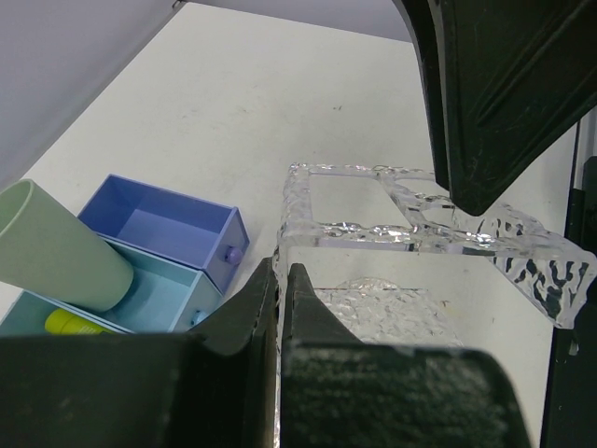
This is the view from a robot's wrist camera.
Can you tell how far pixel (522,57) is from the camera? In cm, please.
Around 12.1 cm.
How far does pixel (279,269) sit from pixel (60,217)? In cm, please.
Estimated: 27.3 cm.
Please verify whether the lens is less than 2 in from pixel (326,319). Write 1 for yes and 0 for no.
0
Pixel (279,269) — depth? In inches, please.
Estimated at 4.9 in.
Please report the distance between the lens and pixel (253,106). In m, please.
0.554 m, roughly.
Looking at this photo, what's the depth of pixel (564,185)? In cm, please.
Pixel (564,185) sits about 44.9 cm away.
